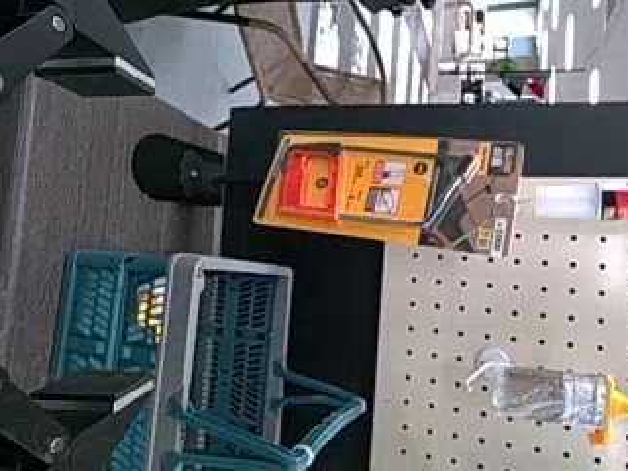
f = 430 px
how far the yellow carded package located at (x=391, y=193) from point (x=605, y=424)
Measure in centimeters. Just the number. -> 28.4
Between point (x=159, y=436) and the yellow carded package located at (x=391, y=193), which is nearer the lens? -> point (x=159, y=436)
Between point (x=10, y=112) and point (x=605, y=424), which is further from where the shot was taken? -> point (x=10, y=112)
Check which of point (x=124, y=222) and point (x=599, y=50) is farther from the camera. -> point (x=599, y=50)
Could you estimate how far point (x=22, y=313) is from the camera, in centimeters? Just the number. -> 39.9
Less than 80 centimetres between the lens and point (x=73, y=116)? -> Yes.
